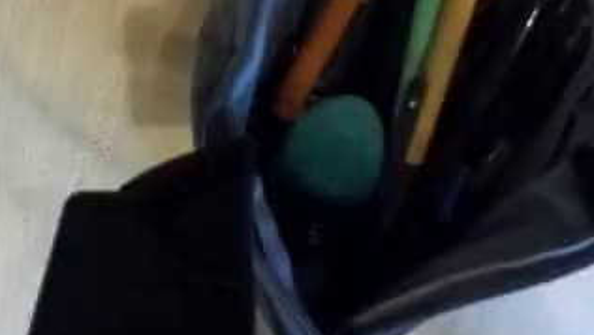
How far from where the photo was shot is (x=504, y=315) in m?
0.331

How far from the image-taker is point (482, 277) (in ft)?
0.720

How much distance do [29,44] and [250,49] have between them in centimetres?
10.7

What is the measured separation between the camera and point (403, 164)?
9.78 inches

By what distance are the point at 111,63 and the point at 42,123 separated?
0.040 meters

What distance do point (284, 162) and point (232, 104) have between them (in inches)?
1.86

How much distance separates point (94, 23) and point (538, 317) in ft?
0.788

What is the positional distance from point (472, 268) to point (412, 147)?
1.91 inches

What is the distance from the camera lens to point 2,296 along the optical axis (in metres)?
0.307

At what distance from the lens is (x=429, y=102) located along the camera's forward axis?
0.241 metres

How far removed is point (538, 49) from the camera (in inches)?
9.41

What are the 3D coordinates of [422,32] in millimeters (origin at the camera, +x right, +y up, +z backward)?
(43, 46, -237)

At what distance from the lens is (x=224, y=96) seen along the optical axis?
8.28 inches

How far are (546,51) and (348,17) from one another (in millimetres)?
68

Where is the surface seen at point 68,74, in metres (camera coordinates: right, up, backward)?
(-0.091, 0.037, -0.268)

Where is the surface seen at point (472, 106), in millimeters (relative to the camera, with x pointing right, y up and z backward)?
(62, 22, -245)

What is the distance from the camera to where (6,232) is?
0.294m

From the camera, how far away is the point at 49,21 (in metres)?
0.259
